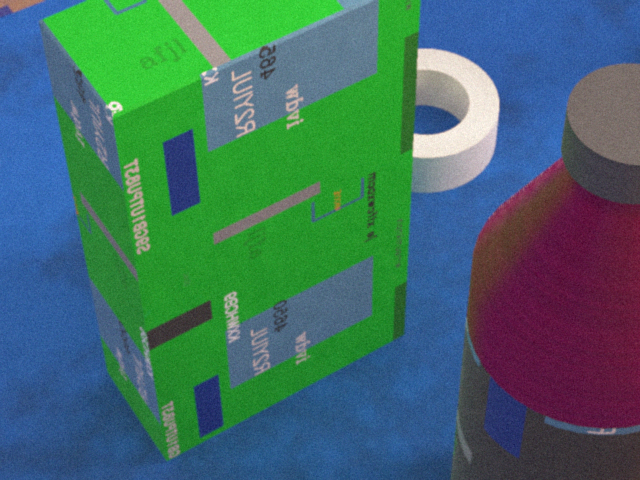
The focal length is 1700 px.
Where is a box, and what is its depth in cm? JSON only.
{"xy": [237, 193], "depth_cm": 46.1}
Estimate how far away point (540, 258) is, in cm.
39.3
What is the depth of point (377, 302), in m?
0.542
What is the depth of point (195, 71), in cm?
42.0
